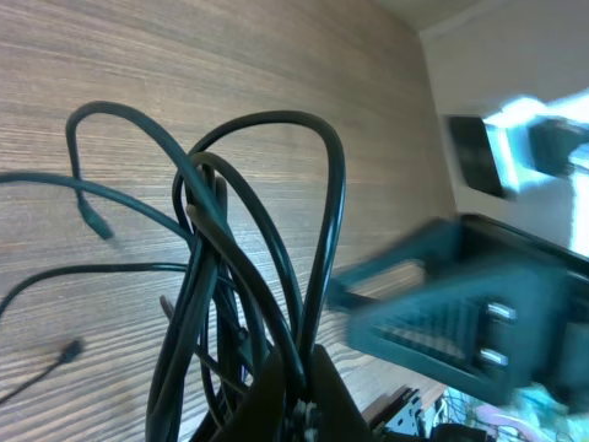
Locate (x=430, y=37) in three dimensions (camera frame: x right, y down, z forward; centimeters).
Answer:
(33.0, -44.7, 95.8)

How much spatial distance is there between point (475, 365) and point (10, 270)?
301mm

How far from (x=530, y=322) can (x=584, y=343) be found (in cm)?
2.3

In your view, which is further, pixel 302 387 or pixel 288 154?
pixel 288 154

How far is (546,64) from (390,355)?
2.924ft

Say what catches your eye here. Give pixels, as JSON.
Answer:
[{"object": "cables", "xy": [216, 246]}]

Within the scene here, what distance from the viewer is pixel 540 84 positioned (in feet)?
2.69

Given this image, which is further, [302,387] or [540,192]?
[540,192]

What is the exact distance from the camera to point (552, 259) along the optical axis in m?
0.16

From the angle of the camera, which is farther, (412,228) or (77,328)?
(412,228)

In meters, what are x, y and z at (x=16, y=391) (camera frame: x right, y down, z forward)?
(-0.190, 0.116, 0.273)

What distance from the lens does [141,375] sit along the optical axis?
336mm

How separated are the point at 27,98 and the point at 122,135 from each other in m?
0.07

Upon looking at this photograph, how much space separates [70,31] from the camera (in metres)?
0.34

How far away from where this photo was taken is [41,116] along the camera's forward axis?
0.31 metres

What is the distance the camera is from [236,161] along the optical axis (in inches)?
18.04

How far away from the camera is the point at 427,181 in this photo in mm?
848

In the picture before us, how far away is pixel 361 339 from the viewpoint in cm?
16.7
